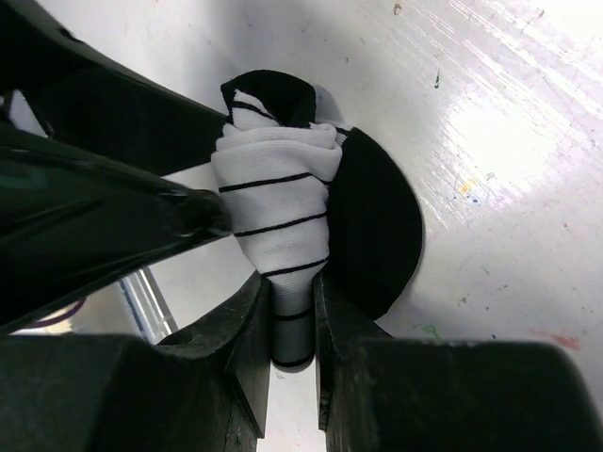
<question>Where does the half-rolled white striped sock at (275, 169) sit laterally compared with the fingertips? Use a full sentence.</question>
<answer>Laterally, the half-rolled white striped sock at (275, 169) lies away from the gripper tips by 0.005 metres left.</answer>
<question>By how much should the gripper move forward to bring its tips level with the half-rolled white striped sock at (275, 169)? Use a full sentence.</question>
<answer>Ignoring sideways offset, the half-rolled white striped sock at (275, 169) is ahead of the fingertips along the approach axis by 0.006 metres.</answer>
